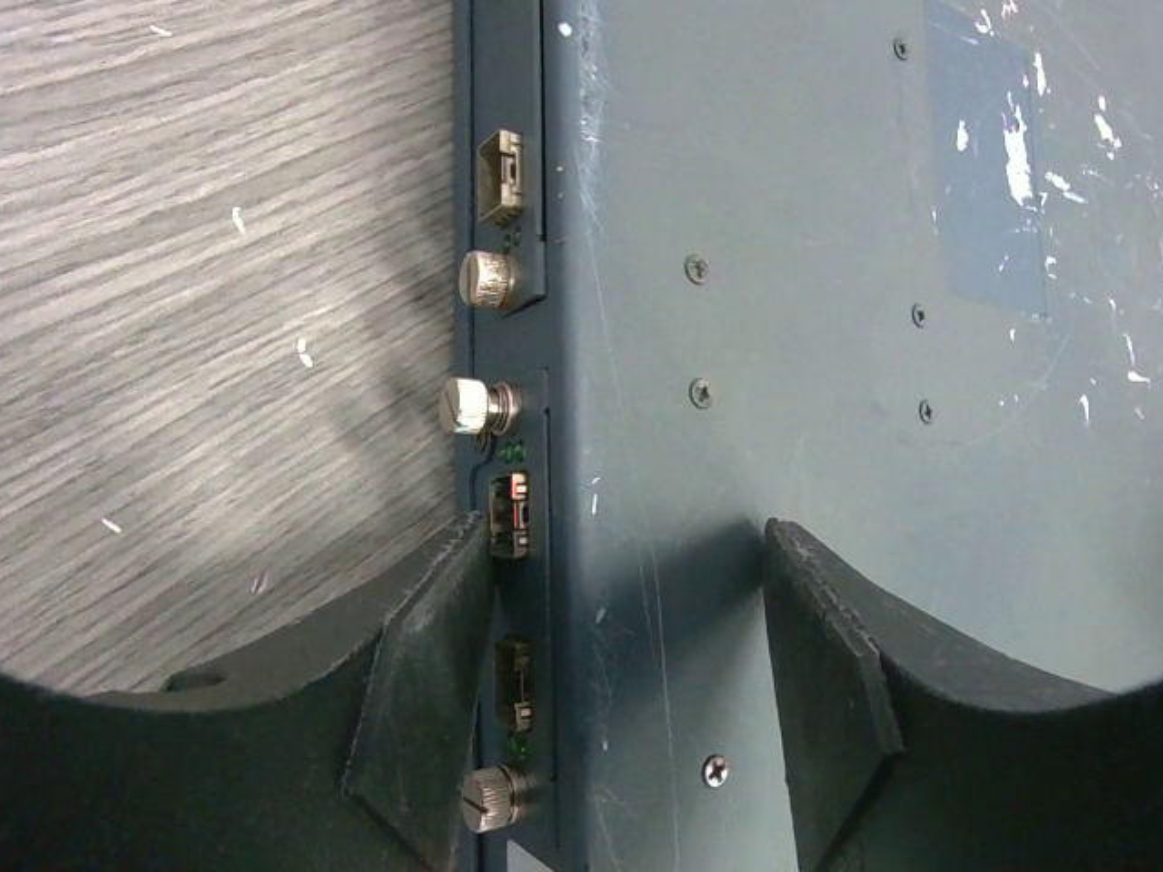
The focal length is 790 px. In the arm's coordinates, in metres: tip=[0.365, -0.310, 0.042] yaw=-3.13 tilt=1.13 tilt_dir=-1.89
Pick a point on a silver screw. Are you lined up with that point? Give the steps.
Silver screw: at (715, 767)
Where the gripper would land if lowered straight down: (624, 535)
Offset right in the picture ≈ 0.013 m
Offset up in the picture ≈ -0.042 m
Picture right, in the arm's axes = (cos(yaw), sin(yaw)) = (cos(-3.13), sin(-3.13)) = (-1.000, -0.012)
Picture up, in the arm's axes = (-sin(yaw), cos(yaw)) = (0.012, -1.000)
Move = offset right × picture right + offset up × picture up = 0.013 × (-1.000, -0.012) + (-0.042) × (0.012, -1.000) = (-0.014, 0.042) m
New position = tip + move = (0.365, -0.310) + (-0.014, 0.042) = (0.351, -0.268) m
Distance to move = √((-0.014)² + 0.042²) = 0.044 m
Lined up (within 0.02 m)? 0.044 ≥ 0.02, so no
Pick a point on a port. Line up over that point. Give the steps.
Port: at (500, 191)
Where the gripper would land if lowered straight down: (624, 535)
Offset right in the picture ≈ -0.029 m
Offset up in the picture ≈ 0.060 m
Picture right, in the arm's axes = (cos(yaw), sin(yaw)) = (cos(-3.13), sin(-3.13)) = (-1.000, -0.012)
Picture up, in the arm's axes = (-sin(yaw), cos(yaw)) = (0.012, -1.000)
Move = offset right × picture right + offset up × picture up = -0.029 × (-1.000, -0.012) + 0.060 × (0.012, -1.000) = (0.030, -0.060) m
New position = tip + move = (0.365, -0.310) + (0.030, -0.060) = (0.395, -0.370) m
Distance to move = √(0.030² + (-0.060)²) = 0.067 m
Already lined up (within 0.02 m)? 0.067 ≥ 0.02, so no
